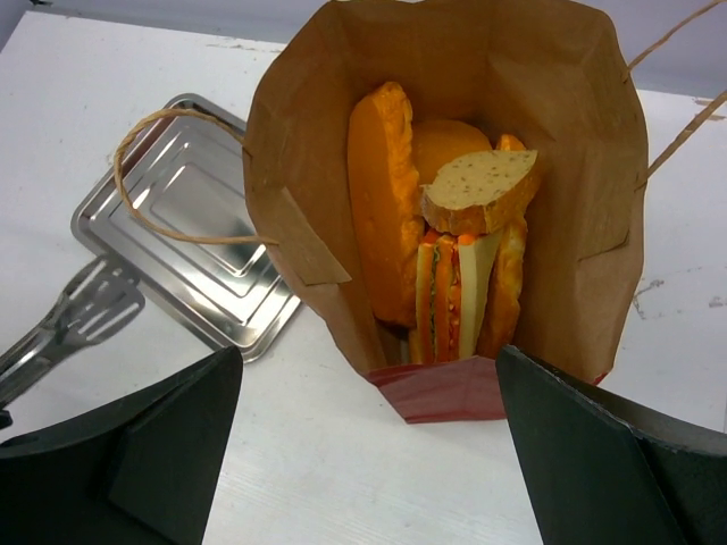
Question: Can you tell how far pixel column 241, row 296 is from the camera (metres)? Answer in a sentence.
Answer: The estimated depth of pixel column 241, row 296 from the camera is 0.541 m.

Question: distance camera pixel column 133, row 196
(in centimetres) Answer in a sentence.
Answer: Measured from the camera, pixel column 133, row 196 is 60.9 cm away.

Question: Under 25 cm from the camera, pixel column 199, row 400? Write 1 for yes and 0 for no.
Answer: 1

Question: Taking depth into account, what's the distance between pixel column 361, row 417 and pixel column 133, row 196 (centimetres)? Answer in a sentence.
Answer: A straight line from pixel column 361, row 417 to pixel column 133, row 196 would be 43.0 cm long.

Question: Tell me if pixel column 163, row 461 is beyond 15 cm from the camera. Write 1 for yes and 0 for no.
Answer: 0

